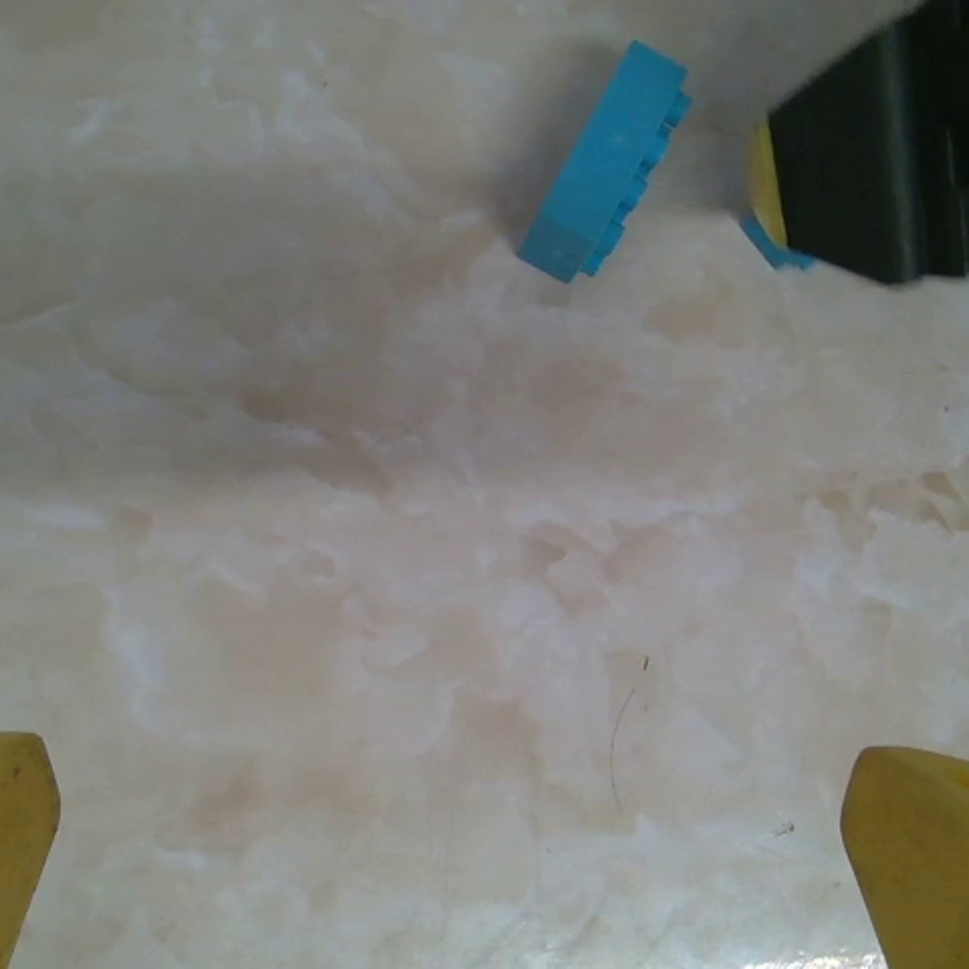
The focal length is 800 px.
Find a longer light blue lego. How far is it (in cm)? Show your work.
Position in the image: (576, 231)
Edges: (552, 276), (668, 58)
Apparent size = √((668 − 552)² + (276 − 58)²) = 247 px
Real size ≈ 7.0 cm
Distance from the camera = focal length × real size / apparent size = 800 × 7.0 / 247 = 22.7 cm
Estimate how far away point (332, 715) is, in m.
0.228
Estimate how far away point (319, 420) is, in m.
0.239
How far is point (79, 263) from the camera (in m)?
0.237
